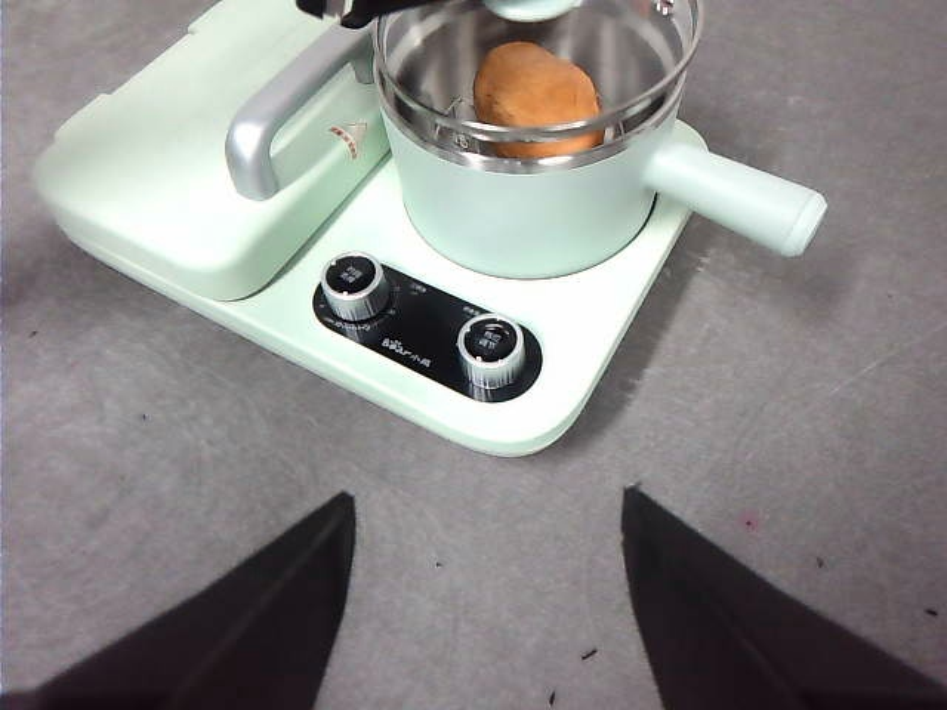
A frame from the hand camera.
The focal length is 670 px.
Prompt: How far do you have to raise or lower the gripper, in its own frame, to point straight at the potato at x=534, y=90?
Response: Up: 73 mm.

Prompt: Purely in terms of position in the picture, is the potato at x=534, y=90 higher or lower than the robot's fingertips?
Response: Higher.

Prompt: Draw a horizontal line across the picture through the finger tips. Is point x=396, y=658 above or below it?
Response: Below.

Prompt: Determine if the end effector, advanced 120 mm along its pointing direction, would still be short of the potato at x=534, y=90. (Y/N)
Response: Y.

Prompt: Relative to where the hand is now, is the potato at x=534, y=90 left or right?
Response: Right.

